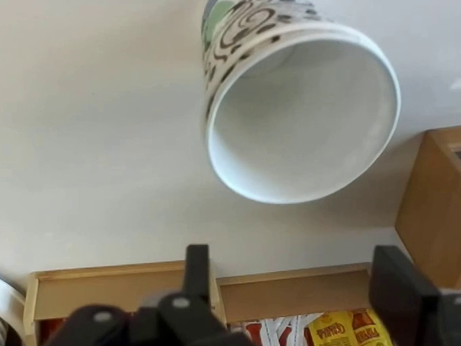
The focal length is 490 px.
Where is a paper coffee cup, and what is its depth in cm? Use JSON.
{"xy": [304, 99], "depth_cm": 26.9}
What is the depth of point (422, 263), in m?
0.415
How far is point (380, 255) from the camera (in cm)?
16.0
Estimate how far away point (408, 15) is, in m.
0.318
